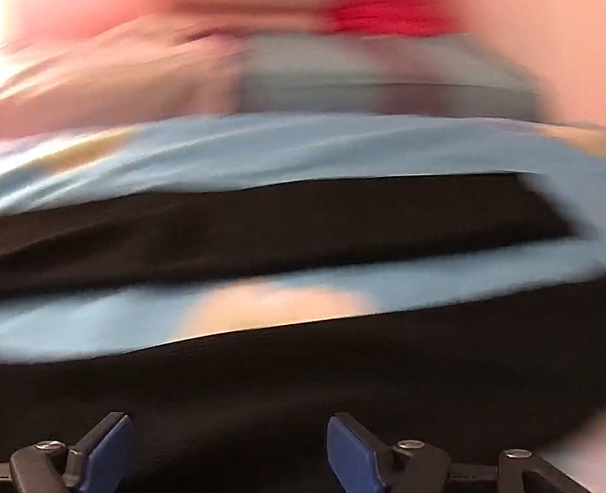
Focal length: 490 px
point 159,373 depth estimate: 20.7 centimetres
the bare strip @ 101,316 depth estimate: 26.6 centimetres
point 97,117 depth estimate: 87.5 centimetres
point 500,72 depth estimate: 104.3 centimetres
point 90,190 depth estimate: 39.2 centimetres
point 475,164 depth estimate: 44.5 centimetres
